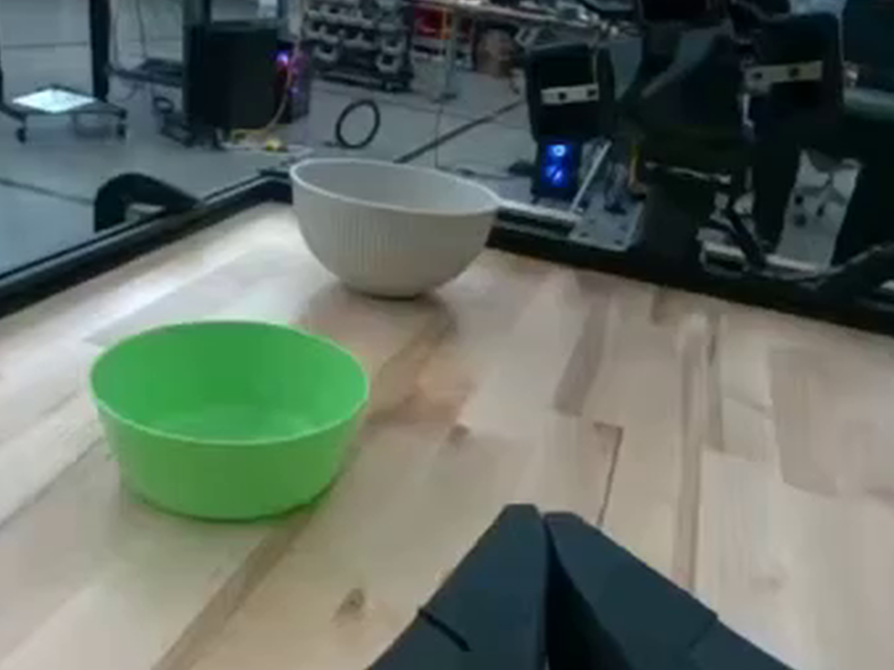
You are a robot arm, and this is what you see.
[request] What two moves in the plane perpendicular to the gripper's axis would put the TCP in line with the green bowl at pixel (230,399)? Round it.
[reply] You'd move 13 centimeters to the left and 9 centimeters down.
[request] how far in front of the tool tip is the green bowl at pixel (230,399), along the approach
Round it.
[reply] Approximately 30 centimeters.
